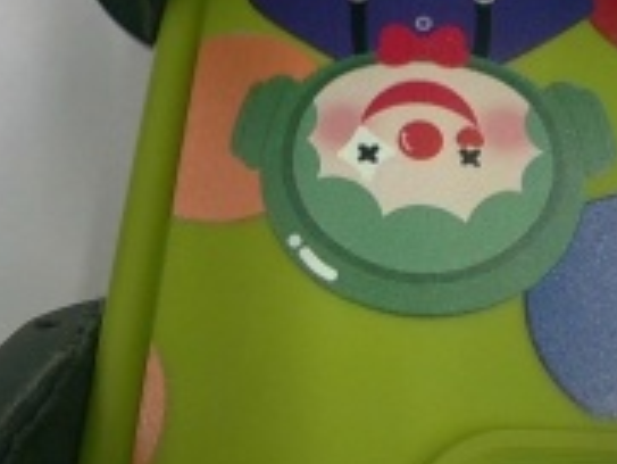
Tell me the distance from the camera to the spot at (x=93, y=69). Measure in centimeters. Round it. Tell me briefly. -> Approximately 22 cm.
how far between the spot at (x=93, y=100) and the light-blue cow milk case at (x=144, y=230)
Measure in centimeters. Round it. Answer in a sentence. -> This image doesn't seem to have a light-blue cow milk case in it.
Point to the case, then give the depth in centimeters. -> (x=386, y=359), 8 cm
